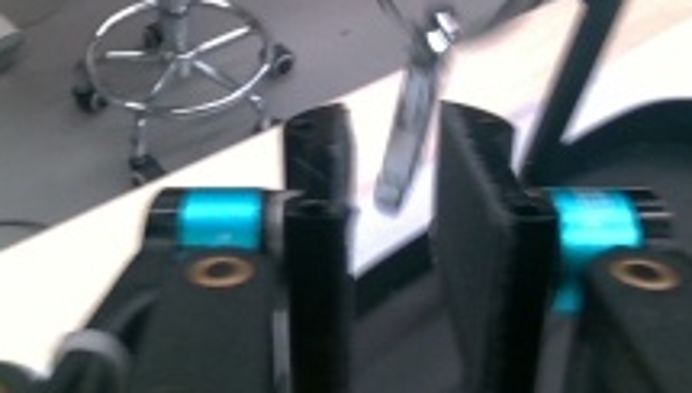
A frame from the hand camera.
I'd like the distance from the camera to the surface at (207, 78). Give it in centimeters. 132.0 cm
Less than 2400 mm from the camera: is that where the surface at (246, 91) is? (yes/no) yes
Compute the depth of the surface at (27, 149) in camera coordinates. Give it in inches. 46.4 in
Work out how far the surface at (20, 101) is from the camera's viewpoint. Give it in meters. 1.254 m
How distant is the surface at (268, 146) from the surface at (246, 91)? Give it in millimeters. 935 mm
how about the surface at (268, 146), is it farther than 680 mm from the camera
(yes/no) no
